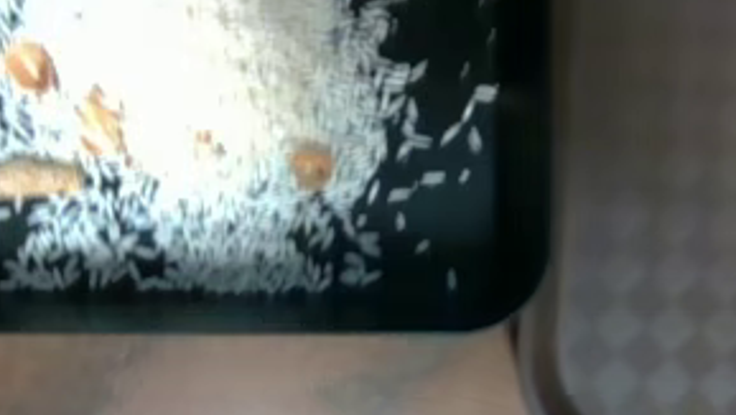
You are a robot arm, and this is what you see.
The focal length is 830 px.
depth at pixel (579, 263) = 10.2 inches
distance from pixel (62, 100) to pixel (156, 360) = 3.3 inches
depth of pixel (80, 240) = 10.2 inches
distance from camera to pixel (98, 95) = 10.2 inches
